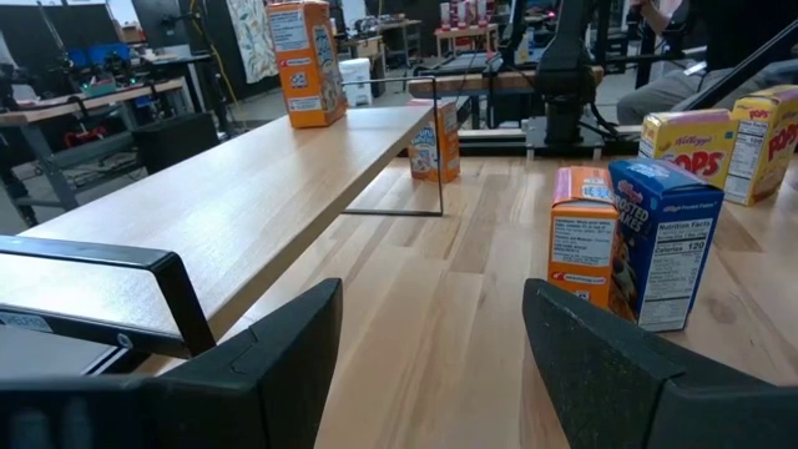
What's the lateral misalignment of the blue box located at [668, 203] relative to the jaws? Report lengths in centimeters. It's 16.5 cm right.
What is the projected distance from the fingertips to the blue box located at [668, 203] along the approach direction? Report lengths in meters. Looks like 0.158 m.
